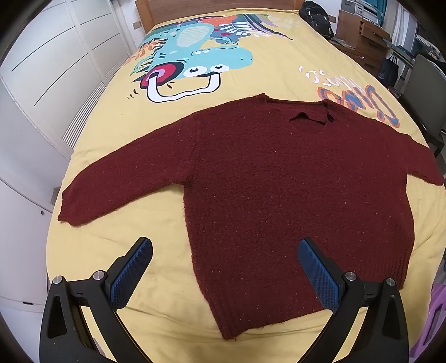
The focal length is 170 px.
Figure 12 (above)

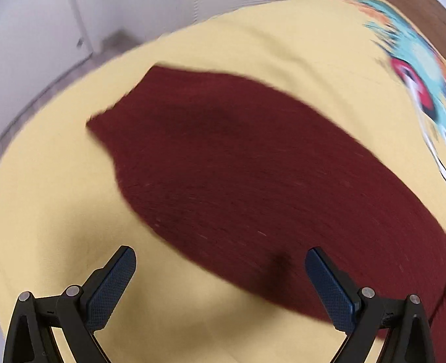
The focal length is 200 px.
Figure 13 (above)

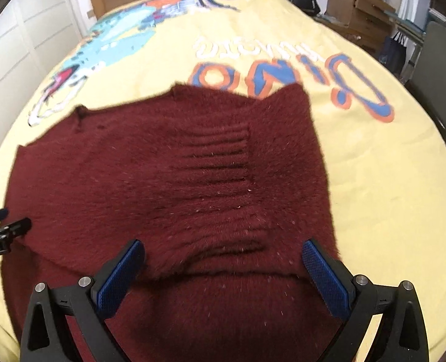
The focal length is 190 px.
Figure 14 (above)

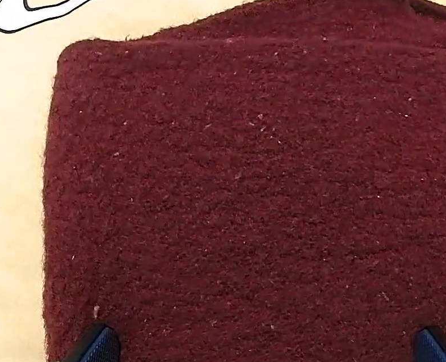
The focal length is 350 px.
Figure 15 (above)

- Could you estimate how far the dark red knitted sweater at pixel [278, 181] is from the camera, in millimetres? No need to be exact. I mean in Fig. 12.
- 279 mm, roughly.
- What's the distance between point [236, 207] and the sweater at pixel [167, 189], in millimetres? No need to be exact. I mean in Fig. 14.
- Roughly 54 mm in a straight line.
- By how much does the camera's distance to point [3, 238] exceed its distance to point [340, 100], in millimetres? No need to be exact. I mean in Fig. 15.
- The gap is 27 mm.
